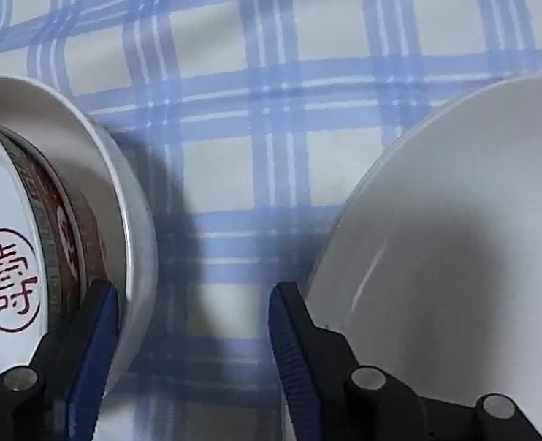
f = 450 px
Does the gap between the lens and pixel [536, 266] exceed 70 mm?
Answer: yes
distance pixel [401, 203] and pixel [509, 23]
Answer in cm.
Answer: Estimated: 9.5 cm.
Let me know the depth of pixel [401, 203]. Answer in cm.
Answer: It's about 13.4 cm away.
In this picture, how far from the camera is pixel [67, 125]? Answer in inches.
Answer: Depth: 5.3 in.
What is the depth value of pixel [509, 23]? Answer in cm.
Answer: Pixel [509, 23] sits about 15.3 cm away.
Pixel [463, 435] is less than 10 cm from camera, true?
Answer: yes
